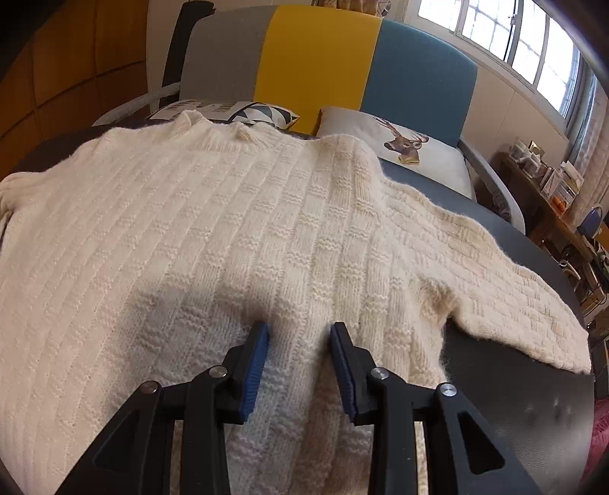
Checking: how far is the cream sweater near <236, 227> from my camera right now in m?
0.155 m
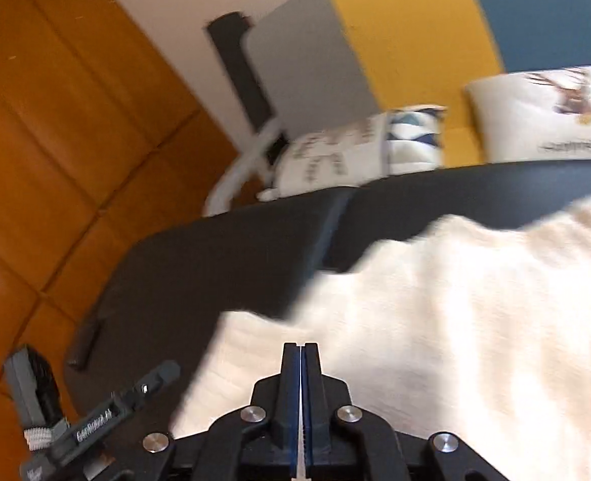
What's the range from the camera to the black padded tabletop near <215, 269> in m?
0.524 m
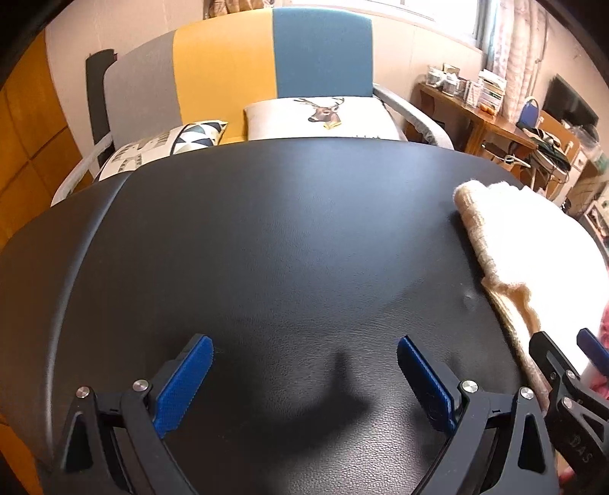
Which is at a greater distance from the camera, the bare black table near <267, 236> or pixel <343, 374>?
The bare black table near <267, 236>
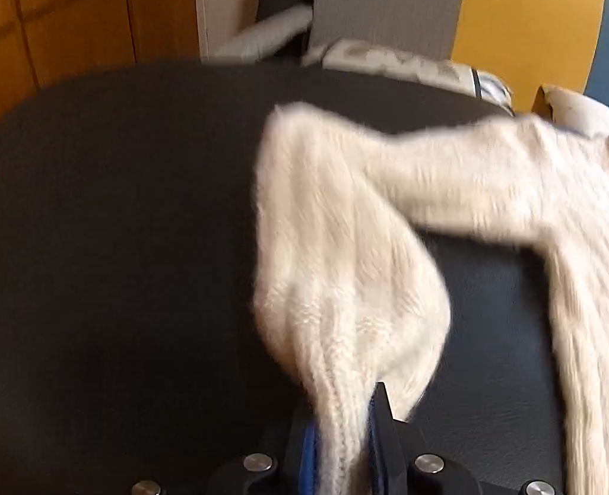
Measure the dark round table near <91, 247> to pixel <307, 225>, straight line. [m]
0.157 m
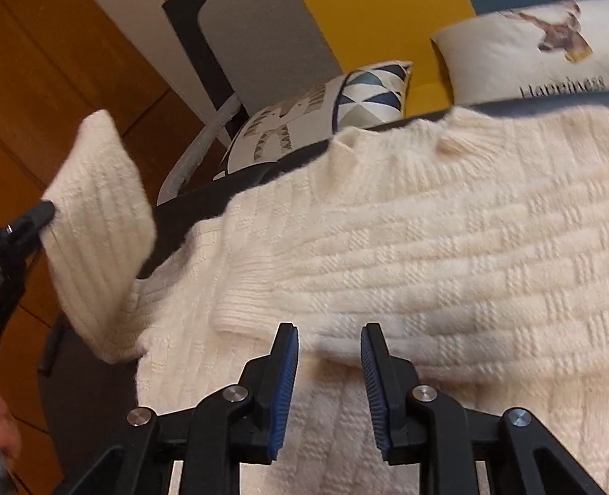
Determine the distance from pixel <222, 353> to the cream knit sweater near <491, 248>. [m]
0.197 m
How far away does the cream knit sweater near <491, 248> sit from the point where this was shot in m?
0.152 m
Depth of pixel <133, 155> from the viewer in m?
1.172 m
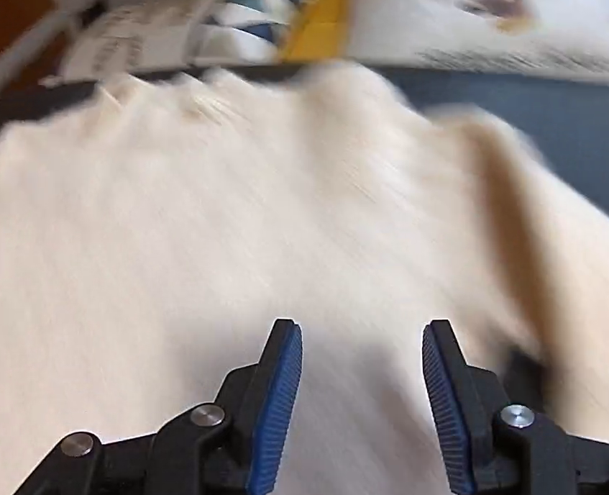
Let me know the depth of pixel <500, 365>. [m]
0.172 m
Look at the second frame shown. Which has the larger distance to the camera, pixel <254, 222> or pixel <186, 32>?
Pixel <186, 32>
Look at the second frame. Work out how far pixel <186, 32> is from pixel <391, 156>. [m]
1.155 m
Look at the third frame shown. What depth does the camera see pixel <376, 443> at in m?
0.125 m
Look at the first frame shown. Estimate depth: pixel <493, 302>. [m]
0.150 m
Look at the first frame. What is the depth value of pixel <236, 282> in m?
0.129 m
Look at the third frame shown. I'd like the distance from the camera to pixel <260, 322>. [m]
0.183 m
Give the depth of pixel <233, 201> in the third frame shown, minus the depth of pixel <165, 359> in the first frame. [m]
0.176 m
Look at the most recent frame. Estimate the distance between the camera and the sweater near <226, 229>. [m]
0.249 m
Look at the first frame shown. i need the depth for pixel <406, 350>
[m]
0.110 m
